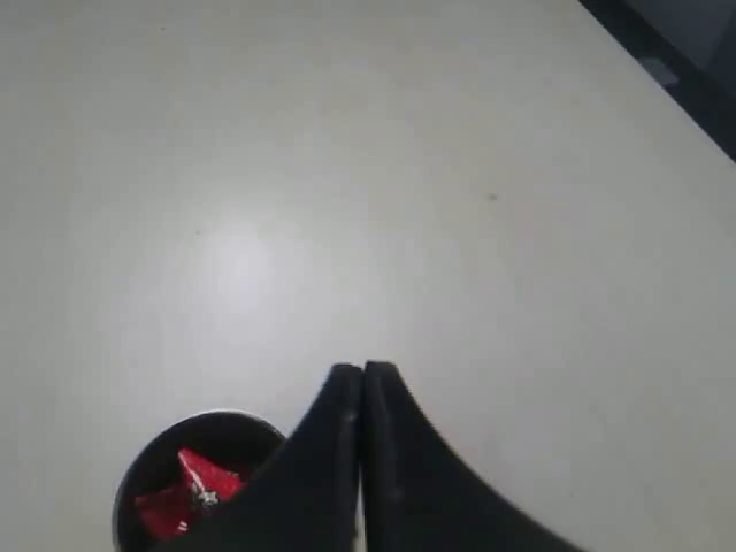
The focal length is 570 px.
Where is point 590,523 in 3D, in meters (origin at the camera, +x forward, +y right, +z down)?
(0.269, 0.106, 0.128)

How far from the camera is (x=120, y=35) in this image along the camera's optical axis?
0.532 metres

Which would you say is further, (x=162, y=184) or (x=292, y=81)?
(x=292, y=81)

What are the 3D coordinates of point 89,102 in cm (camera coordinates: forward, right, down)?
(46.6, -22.6, -12.2)

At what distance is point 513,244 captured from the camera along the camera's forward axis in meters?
0.376

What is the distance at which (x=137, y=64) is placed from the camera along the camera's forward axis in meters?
0.502

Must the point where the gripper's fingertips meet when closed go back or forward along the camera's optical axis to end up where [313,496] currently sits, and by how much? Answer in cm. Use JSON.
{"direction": "back", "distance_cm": 5.1}

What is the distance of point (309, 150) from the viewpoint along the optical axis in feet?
1.423

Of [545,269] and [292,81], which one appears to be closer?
[545,269]

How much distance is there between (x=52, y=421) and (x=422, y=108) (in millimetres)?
340

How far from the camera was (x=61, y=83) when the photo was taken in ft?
1.586

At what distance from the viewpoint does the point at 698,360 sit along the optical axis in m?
0.324

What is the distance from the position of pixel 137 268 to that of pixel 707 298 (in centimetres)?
35.4

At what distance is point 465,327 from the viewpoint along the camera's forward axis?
33.5cm

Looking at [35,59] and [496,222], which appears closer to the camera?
[496,222]

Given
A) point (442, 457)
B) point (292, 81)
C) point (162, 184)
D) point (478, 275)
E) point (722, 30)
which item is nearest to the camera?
point (442, 457)

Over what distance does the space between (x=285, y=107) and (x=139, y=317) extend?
215 mm

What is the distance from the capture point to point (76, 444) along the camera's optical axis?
289 millimetres

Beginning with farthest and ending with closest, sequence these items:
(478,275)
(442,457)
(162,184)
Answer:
(162,184) > (478,275) > (442,457)

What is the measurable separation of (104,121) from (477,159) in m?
0.294

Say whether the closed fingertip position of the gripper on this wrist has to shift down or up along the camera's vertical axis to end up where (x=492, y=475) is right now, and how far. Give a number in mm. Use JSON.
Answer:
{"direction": "down", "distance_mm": 78}

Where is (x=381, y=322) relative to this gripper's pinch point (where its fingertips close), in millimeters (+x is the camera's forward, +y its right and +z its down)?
(216, 10, 10)

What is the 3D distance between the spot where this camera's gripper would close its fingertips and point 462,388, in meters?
0.202

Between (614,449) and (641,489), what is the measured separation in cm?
2.1

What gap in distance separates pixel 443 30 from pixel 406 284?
306 millimetres

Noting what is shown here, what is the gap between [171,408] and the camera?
30.1cm

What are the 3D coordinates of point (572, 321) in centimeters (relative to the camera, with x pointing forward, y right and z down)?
(34.0, 12.3, 4.1)
